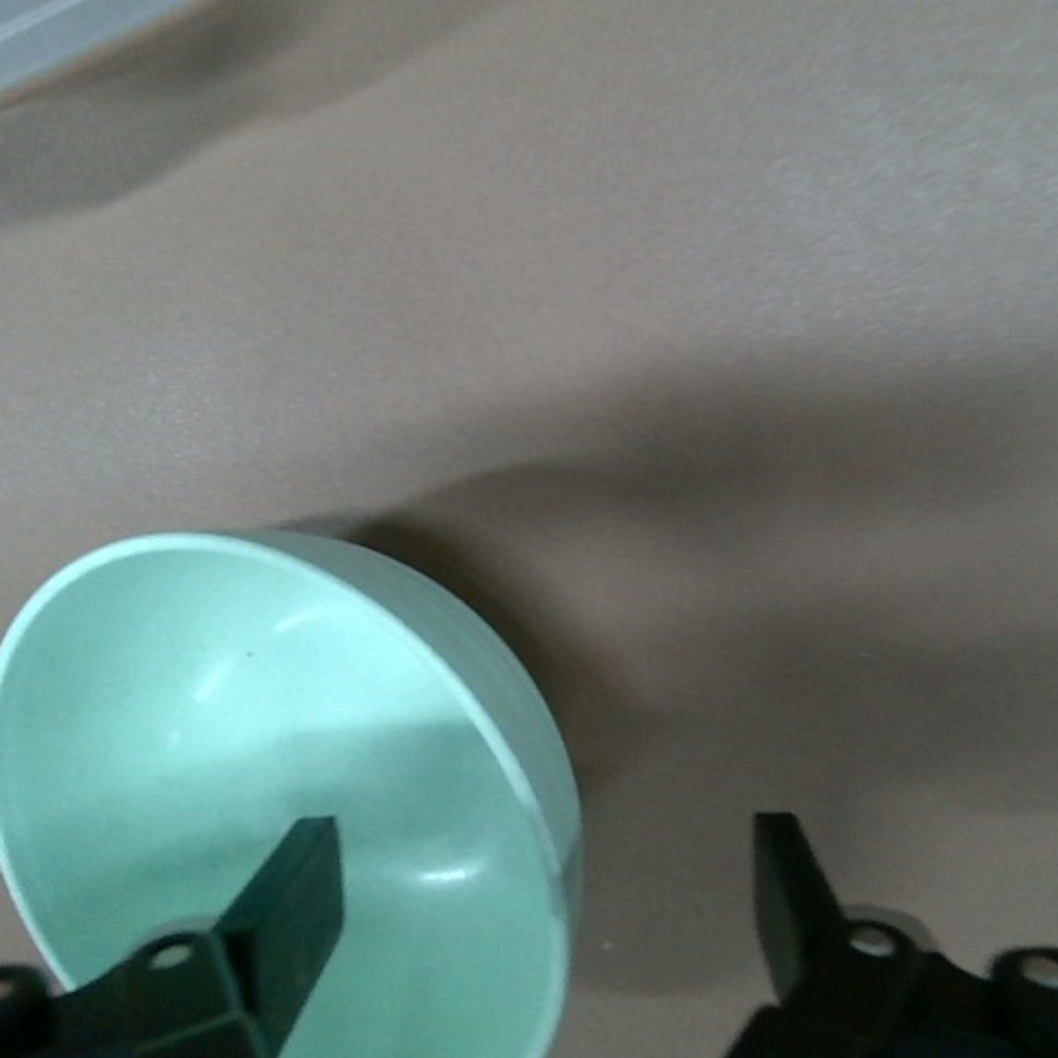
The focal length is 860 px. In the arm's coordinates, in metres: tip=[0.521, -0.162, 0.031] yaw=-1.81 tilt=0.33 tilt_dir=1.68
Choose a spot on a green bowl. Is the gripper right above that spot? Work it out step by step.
Green bowl: at (197, 693)
Spot straight below the gripper: (602, 756)
Error right in the image ≈ -0.103 m
Error up in the image ≈ 0.009 m
Image right, in the arm's axes = (cos(yaw), sin(yaw)) = (cos(-1.81), sin(-1.81)) = (-0.237, -0.972)
Image up, in the arm's axes = (-sin(yaw), cos(yaw)) = (0.972, -0.237)
Move = error right × image right + error up × image up = -0.103 × (-0.237, -0.972) + 0.009 × (0.972, -0.237) = (0.033, 0.098) m
New position = tip + move = (0.521, -0.162) + (0.033, 0.098) = (0.554, -0.064) m
Length of the move = √(0.033² + 0.098²) = 0.103 m
Lined up (within 0.02 m)? 0.103 ≥ 0.02, so no
